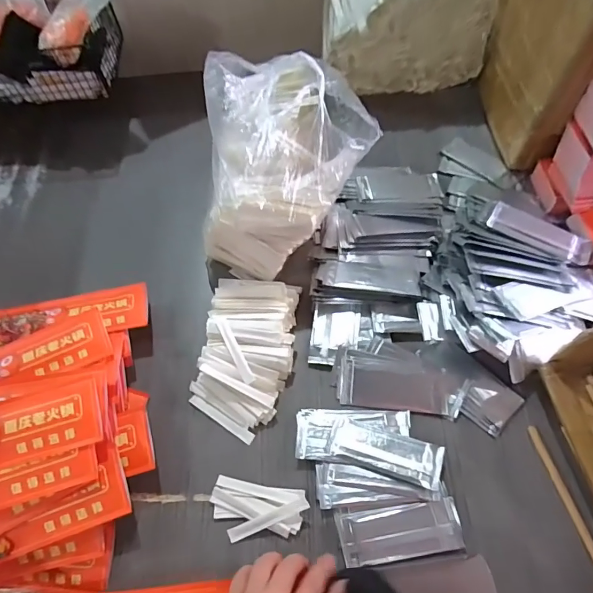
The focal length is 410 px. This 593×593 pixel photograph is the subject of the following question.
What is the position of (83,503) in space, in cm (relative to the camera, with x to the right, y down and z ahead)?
(-21.9, 21.3, 38.2)

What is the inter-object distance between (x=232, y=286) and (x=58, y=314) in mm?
225

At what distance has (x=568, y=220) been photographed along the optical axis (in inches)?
24.00

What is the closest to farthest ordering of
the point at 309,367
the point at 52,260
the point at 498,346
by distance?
the point at 498,346, the point at 309,367, the point at 52,260

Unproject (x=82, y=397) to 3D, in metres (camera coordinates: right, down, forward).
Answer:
(-0.226, 0.108, 0.408)

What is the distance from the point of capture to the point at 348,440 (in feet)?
1.459

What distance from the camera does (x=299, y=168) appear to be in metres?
0.490

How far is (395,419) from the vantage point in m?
0.463

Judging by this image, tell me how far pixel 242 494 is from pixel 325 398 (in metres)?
0.145

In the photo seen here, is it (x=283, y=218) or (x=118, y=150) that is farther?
(x=118, y=150)

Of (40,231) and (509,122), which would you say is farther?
(509,122)

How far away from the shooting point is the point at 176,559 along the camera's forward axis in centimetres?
38.8

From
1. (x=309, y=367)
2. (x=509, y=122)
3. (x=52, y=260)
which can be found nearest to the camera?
(x=309, y=367)

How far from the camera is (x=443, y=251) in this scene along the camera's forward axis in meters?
0.568

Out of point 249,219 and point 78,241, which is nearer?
point 249,219

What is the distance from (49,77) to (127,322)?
1.385ft

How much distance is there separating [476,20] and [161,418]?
2.411ft

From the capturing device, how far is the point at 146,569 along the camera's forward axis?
0.381 meters

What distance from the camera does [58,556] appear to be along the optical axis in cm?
37.3

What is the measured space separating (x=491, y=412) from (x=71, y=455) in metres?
0.461

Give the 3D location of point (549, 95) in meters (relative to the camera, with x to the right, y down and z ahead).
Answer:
(0.320, -0.247, 0.591)

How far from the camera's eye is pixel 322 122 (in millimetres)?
481

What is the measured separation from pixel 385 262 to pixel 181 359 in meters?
0.293
